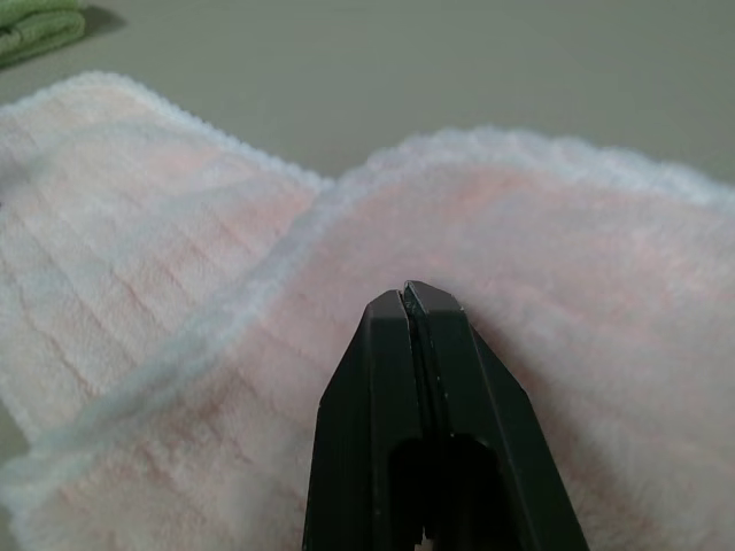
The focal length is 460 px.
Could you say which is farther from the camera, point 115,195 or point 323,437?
point 115,195

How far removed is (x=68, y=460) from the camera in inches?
3.53

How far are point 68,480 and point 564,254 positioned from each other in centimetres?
11.3

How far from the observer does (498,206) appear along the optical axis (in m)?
0.111

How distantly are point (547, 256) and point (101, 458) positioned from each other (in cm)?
10.2

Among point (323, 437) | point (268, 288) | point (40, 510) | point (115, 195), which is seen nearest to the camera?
point (323, 437)

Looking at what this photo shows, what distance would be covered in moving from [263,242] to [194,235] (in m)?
0.025

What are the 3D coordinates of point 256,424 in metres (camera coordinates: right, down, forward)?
(-0.022, 0.031, 0.094)

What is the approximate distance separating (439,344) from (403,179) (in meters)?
0.065

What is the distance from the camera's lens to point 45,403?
0.108m

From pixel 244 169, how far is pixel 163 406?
0.093 m

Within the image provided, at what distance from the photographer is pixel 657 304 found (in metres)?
0.092

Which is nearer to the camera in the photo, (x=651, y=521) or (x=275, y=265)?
(x=651, y=521)

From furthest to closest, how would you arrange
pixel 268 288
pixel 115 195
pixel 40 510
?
pixel 115 195 → pixel 268 288 → pixel 40 510

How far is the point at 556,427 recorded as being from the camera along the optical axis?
7.9cm

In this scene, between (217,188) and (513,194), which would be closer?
(513,194)

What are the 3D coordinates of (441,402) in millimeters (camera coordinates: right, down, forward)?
(11, 17, 61)

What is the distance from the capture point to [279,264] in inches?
4.77

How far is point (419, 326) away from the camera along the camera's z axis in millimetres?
75

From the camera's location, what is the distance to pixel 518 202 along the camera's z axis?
0.111 m

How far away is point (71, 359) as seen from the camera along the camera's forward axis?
0.117 m

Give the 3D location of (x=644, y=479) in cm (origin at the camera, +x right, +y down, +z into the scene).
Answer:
(4.5, 3.2, 7.1)

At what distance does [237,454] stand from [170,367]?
3.0cm
